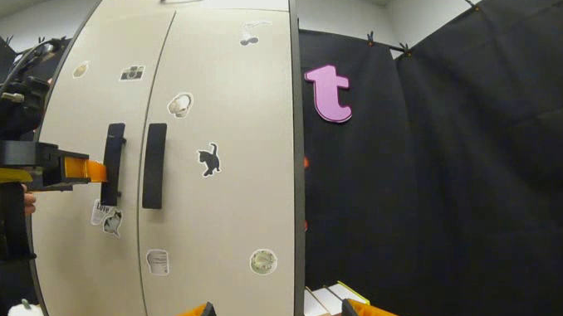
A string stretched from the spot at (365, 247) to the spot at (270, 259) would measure 23.8 inches.
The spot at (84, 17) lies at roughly 17.0 inches from the camera.
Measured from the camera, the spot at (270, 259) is 15.8 inches away.
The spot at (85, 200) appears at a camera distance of 14.4 inches.
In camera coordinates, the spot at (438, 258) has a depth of 30.2 inches.
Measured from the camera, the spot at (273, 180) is 17.0 inches away.
